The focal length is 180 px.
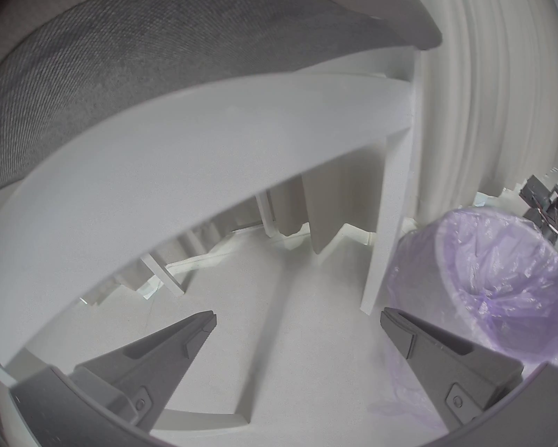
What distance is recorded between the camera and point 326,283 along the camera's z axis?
41.9cm

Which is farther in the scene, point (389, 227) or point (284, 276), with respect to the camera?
point (284, 276)

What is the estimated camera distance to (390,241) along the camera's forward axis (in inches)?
7.71

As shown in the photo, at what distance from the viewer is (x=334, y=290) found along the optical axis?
39.7cm

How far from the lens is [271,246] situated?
0.565 metres

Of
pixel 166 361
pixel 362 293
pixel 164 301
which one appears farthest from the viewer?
pixel 164 301

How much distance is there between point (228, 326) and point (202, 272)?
0.698 feet

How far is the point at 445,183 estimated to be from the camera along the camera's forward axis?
35.5 cm

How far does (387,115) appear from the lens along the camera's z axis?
92 millimetres

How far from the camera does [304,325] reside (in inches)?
13.64

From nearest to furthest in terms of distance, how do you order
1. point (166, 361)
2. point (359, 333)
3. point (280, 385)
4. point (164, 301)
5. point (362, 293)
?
point (166, 361), point (280, 385), point (359, 333), point (362, 293), point (164, 301)

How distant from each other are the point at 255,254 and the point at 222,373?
1.098 ft

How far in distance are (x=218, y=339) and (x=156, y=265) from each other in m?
0.227

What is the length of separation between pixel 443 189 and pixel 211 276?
69.7 centimetres

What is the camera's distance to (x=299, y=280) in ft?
1.454

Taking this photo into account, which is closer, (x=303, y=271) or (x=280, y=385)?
(x=280, y=385)

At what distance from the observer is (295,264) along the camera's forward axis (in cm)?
48.8

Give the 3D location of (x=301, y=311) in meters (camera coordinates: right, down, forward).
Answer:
(0.048, 0.194, 0.372)

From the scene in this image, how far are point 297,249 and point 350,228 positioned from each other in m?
0.175

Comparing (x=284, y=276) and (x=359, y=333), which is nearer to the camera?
(x=359, y=333)

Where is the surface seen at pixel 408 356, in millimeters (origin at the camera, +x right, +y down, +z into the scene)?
(56, 60, 57)

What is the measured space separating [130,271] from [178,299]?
0.570ft

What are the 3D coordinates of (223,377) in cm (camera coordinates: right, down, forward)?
(-11.4, 30.0, 28.2)
